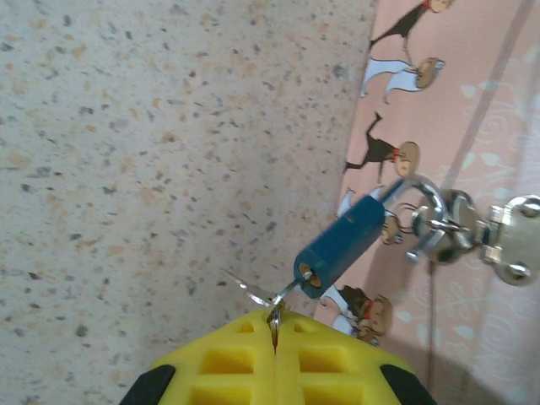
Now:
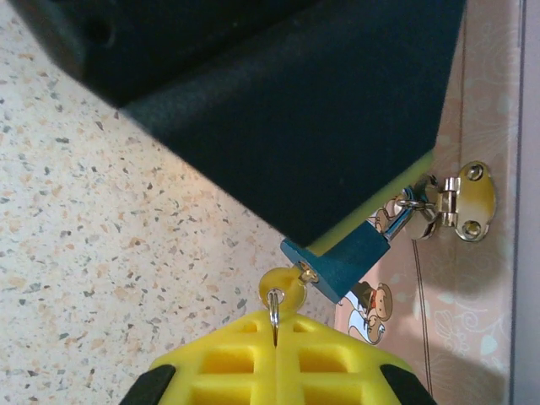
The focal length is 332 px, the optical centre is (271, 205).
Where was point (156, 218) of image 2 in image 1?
[195, 114]
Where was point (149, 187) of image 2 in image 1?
[192, 75]
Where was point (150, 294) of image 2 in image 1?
[179, 202]
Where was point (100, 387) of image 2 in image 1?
[114, 300]
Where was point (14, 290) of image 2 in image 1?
[15, 171]
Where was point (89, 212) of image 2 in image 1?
[118, 89]
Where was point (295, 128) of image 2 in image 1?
moved
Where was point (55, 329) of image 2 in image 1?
[65, 227]
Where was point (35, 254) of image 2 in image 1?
[45, 129]
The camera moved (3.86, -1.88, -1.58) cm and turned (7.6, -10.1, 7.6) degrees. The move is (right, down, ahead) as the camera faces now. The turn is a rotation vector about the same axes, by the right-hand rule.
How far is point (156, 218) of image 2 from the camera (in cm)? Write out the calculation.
Same point in image 1: (195, 114)
Lens distortion: small
With the camera's turn undone = (195, 114) rotated by (-7.6, 10.1, -7.6) degrees = (248, 168)
Parallax in x = 248 - 156 = 92 px
Pixels from centre = 248 - 271 = -23 px
Depth = (focal length × move right - pixels from centre × move ahead) / parallax = (332 × 3.86 - (-23) × (-1.58)) / 92 = (1281.52 - 36.34) / 92 = 1245.18 / 92 = 13.5 cm
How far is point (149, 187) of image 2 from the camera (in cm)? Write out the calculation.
Same point in image 1: (192, 75)
Lens distortion: small
With the camera's turn undone = (192, 75) rotated by (-7.6, 10.1, -7.6) degrees = (241, 133)
Parallax in x = 241 - 149 = 92 px
Pixels from centre = 241 - 271 = -30 px
Depth = (focal length × move right - pixels from centre × move ahead) / parallax = (332 × 3.86 - (-30) × (-1.58)) / 92 = (1281.52 - 47.4) / 92 = 1234.12 / 92 = 13.4 cm
